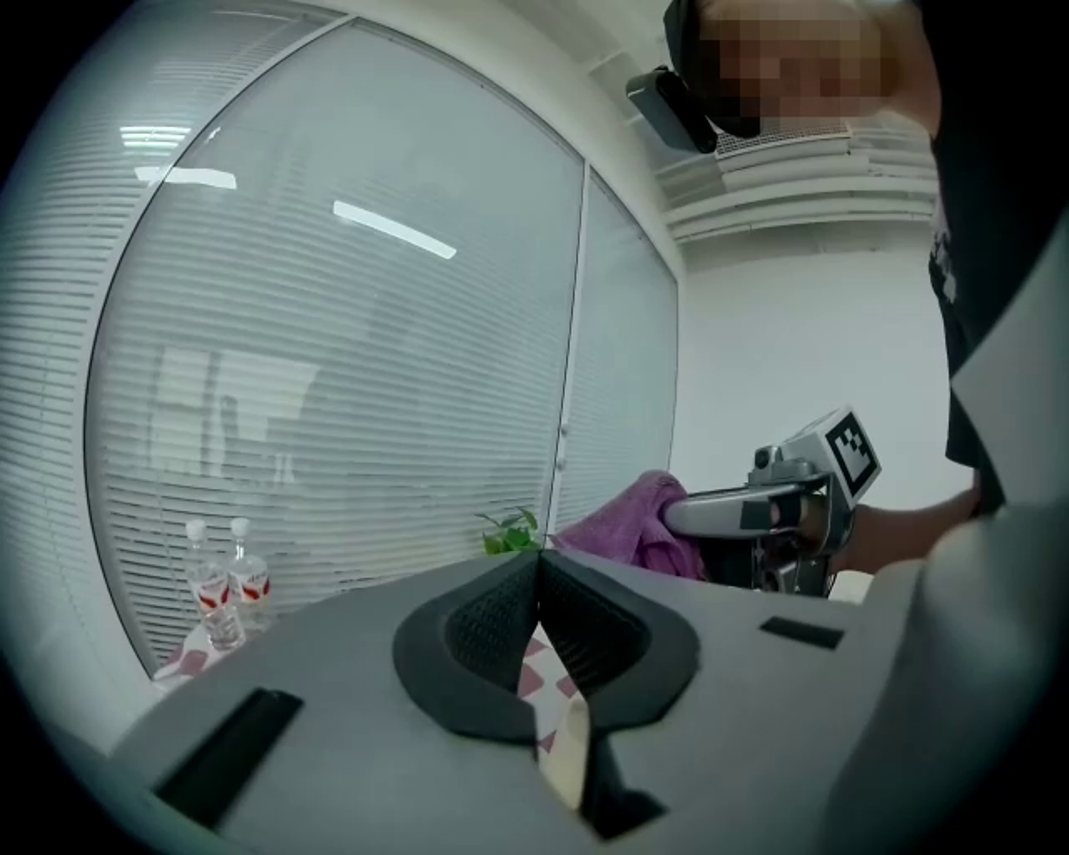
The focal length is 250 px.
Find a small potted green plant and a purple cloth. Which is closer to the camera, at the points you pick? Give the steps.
Small potted green plant: pixel (518, 533), depth ≈ 60.2 cm
Purple cloth: pixel (625, 533), depth ≈ 15.0 cm
Comparison: 15.0 < 60.2
Closer: purple cloth
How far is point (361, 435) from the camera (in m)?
0.427
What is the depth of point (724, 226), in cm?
121.4
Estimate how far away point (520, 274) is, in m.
0.648
